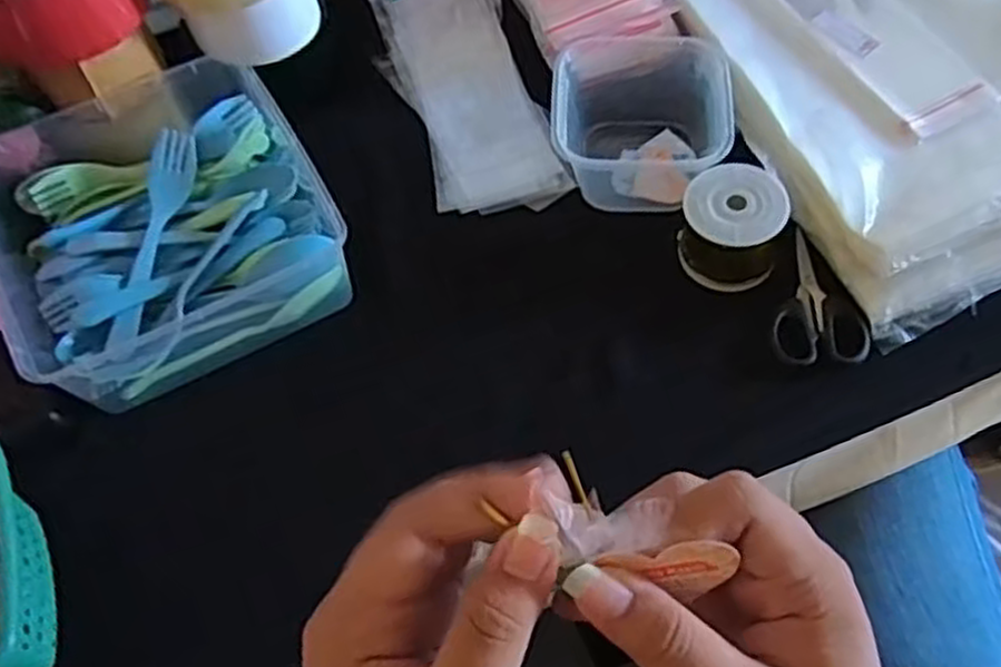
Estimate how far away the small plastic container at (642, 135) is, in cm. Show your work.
Endpoints: (550, 125), (735, 125)
Physical span ~ 13.1 cm
Span in the image = 735 - 550 = 185 px
Focal length ~ 840 px
Distance from the camera = focal length * physical span / span in the image = 840 * 13.1 / 185 = 59.5 cm
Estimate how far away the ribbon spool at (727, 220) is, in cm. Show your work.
Endpoints: (733, 162), (733, 293)
Physical span ~ 8.7 cm
Span in the image = 293 - 162 = 131 px
Distance from the camera = focal length * physical span / span in the image = 840 * 8.7 / 131 = 55.8 cm
